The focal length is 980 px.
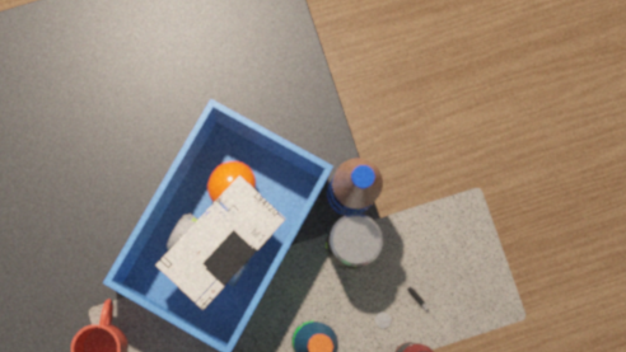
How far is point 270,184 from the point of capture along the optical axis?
149.9 cm

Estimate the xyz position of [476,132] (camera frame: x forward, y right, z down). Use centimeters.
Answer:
(233.4, 38.6, -10.3)

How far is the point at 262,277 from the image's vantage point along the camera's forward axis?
58.23 inches

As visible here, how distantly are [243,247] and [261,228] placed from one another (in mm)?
36

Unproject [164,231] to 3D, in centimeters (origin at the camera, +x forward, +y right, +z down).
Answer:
(148.1, -22.5, 8.5)

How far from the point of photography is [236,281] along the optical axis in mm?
1425

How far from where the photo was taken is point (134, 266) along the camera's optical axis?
1471 mm

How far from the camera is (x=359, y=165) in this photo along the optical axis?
1301 millimetres

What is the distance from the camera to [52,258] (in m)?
1.47

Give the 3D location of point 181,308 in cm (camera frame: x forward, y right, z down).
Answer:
(146.6, -19.7, 19.8)

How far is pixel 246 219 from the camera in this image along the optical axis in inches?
53.52

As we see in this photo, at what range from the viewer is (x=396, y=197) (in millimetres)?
2303

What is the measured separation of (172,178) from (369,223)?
0.29 metres

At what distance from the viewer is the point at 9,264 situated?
57.69 inches
